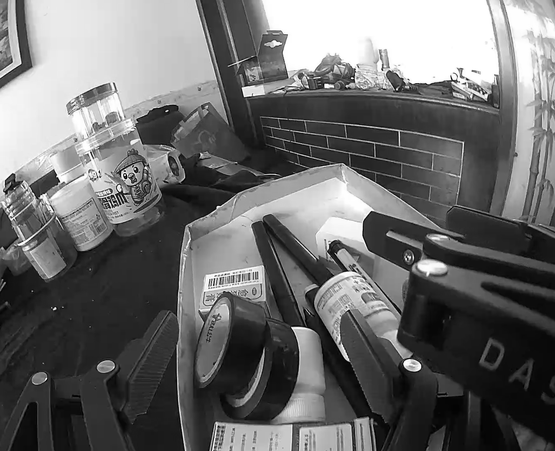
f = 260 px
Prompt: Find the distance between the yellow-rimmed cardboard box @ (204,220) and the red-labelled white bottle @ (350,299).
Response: 7.2 in

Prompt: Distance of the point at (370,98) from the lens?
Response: 27.2 in

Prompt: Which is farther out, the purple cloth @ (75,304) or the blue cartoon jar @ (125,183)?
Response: the blue cartoon jar

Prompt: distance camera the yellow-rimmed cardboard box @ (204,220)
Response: 10.3 in

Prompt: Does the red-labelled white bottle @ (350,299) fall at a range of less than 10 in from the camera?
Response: yes

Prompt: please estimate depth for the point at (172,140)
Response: 41.9 in

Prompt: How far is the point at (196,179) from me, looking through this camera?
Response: 18.3 in

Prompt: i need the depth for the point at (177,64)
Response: 54.5 in

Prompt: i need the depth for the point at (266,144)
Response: 52.3 in

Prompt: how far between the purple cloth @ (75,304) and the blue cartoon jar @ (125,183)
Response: 7.0 in

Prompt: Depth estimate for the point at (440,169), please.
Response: 25.4 in

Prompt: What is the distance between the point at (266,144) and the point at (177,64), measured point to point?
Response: 34.5 in

